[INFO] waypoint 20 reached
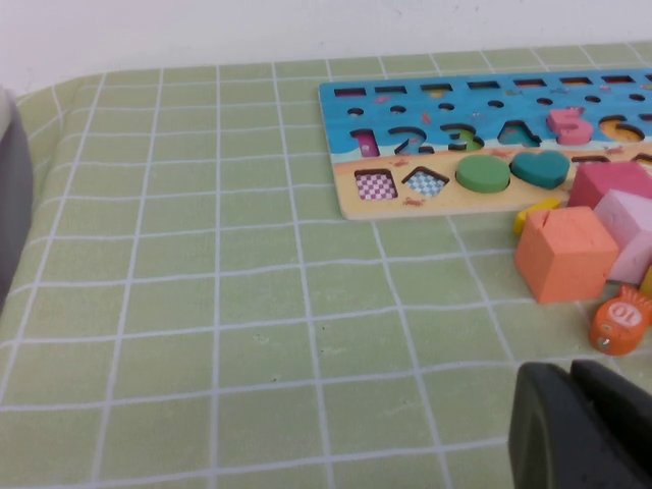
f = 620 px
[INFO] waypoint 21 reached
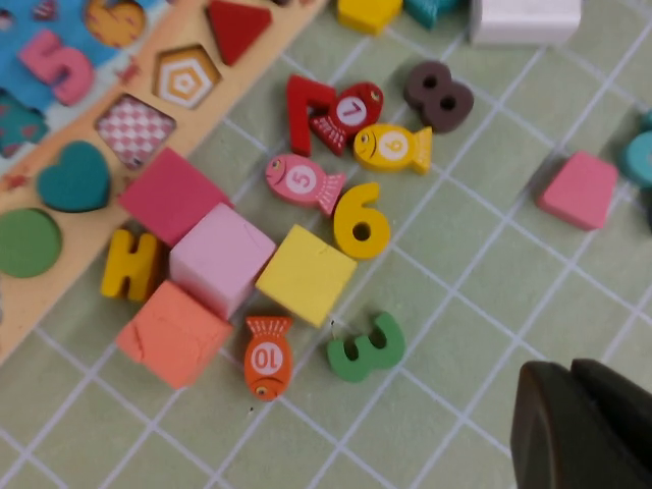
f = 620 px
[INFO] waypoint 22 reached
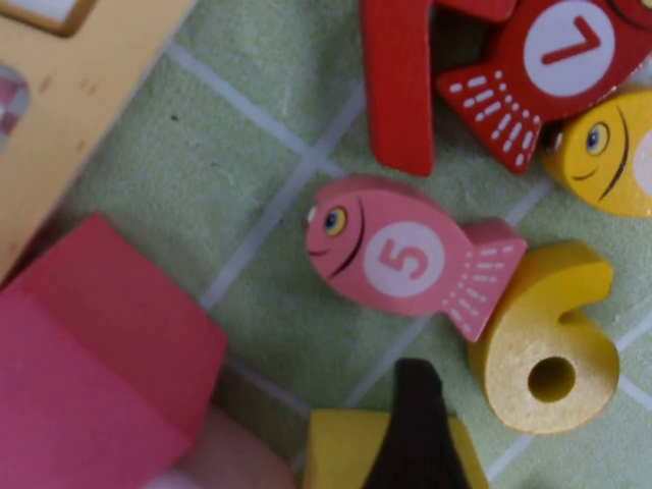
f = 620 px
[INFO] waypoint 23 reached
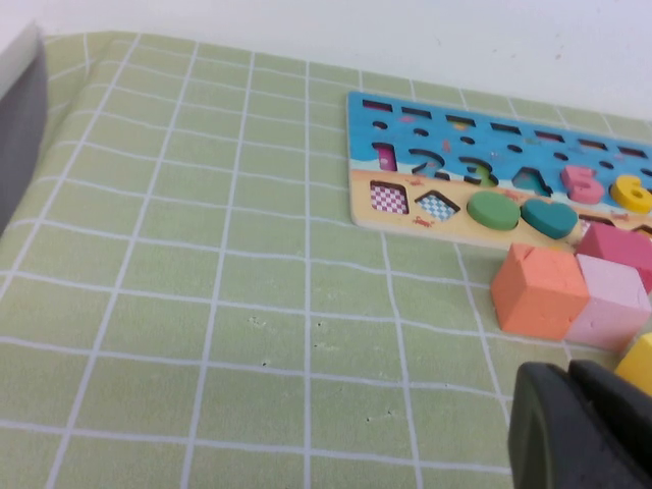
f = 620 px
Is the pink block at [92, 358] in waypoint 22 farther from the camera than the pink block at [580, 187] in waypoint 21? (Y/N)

N

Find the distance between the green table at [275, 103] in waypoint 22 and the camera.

4.6 in

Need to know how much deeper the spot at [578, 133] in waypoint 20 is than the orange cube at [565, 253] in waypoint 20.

5.2 in

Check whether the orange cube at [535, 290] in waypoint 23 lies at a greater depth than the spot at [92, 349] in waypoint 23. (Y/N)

Y

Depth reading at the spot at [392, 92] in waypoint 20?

19.8 in

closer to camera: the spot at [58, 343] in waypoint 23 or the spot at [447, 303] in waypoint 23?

the spot at [58, 343] in waypoint 23

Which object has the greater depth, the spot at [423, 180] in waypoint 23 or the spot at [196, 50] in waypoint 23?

the spot at [196, 50] in waypoint 23

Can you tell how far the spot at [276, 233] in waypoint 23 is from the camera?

14.0 in

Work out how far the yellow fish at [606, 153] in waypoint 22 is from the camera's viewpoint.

4.3 in

